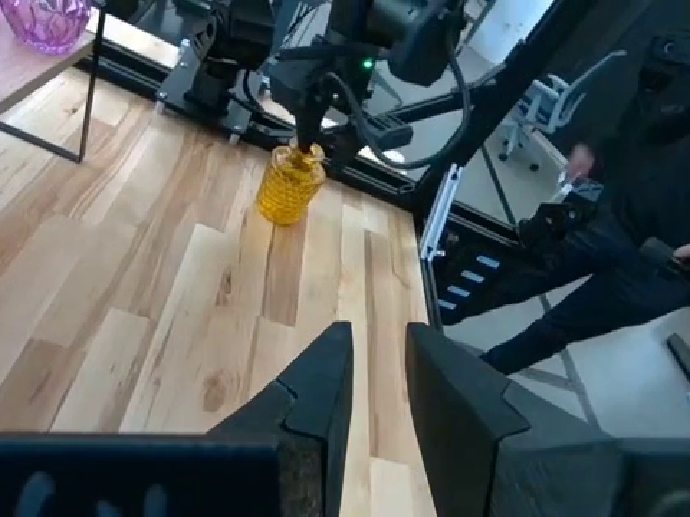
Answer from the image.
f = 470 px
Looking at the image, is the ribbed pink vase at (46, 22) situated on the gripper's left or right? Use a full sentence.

Relative to my fingers, the ribbed pink vase at (46, 22) is on my left.

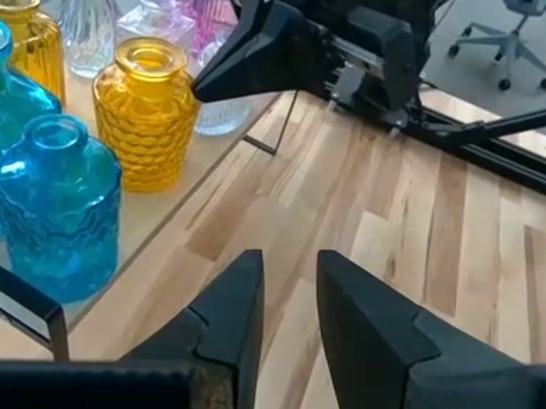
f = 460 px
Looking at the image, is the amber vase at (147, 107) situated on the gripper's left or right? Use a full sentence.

Relative to my fingers, the amber vase at (147, 107) is on my left.

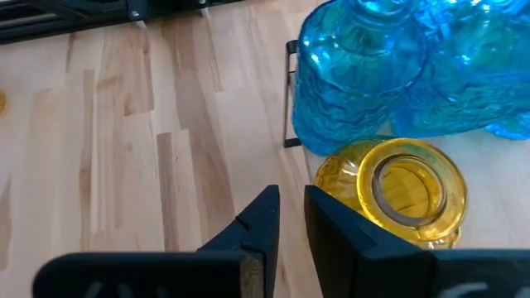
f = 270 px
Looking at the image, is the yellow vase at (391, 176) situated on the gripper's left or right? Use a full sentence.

Relative to my fingers, the yellow vase at (391, 176) is on my right.

